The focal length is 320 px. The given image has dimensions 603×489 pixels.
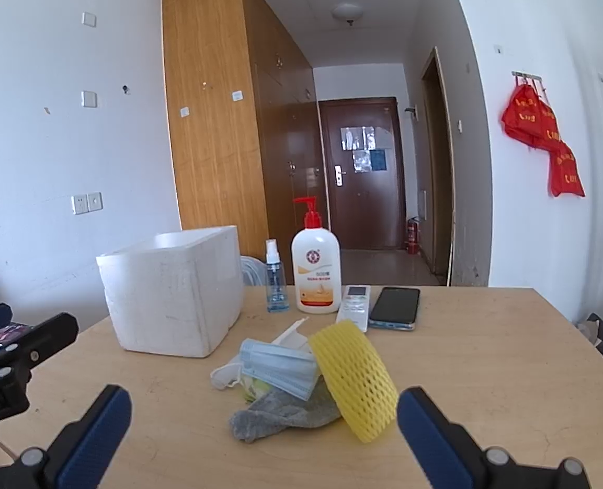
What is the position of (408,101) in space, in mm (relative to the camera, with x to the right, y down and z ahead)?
(1445, -1929, 3802)

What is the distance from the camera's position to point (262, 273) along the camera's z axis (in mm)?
1868

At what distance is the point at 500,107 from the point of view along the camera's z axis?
1350 millimetres

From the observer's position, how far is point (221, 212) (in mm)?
1928

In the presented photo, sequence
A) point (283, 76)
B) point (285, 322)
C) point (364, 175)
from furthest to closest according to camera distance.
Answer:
point (364, 175)
point (283, 76)
point (285, 322)

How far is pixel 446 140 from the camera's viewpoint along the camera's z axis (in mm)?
2701

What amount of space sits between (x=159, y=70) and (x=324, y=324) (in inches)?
79.23

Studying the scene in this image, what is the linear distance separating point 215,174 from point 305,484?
6.106ft

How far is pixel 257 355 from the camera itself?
309 millimetres

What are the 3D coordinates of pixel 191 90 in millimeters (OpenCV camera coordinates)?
(-654, -1006, 1780)

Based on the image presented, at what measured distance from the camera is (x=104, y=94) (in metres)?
1.293

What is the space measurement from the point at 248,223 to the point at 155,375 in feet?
5.152

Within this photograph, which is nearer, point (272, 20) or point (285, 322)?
point (285, 322)

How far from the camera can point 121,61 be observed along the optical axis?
1.381 metres

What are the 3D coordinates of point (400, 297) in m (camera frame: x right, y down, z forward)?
(0.182, 0.092, 0.562)

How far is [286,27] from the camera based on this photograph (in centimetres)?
265.4

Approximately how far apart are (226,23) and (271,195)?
119.6 cm

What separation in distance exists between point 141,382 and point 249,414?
190 millimetres

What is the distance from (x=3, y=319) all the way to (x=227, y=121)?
1.819 metres

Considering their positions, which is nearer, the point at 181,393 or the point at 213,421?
the point at 213,421

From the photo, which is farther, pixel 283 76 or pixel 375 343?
pixel 283 76

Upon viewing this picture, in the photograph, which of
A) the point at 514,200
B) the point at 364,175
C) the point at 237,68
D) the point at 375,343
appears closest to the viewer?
the point at 375,343

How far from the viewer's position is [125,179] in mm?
1484
